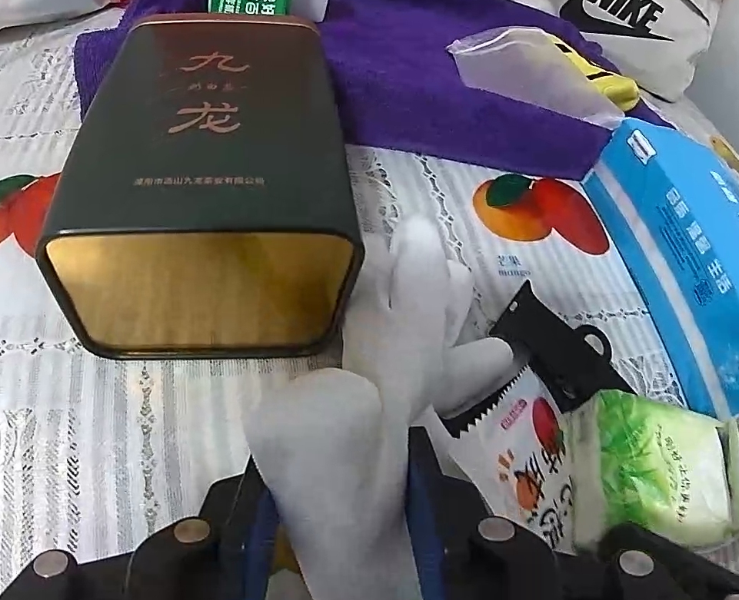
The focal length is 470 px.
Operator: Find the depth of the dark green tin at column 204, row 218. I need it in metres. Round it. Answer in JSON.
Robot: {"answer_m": 0.10}
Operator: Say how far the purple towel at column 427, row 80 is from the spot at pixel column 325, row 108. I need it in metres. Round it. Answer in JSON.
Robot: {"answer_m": 0.09}
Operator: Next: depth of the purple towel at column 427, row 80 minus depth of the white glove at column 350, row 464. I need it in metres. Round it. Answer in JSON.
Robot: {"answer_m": 0.11}
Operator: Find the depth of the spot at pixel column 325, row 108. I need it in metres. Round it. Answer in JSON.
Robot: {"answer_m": 0.13}
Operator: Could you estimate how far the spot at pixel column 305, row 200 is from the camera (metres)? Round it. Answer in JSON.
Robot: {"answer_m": 0.11}
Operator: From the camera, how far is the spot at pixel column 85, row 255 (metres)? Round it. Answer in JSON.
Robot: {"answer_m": 0.09}
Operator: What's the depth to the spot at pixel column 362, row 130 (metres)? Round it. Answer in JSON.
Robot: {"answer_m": 0.21}
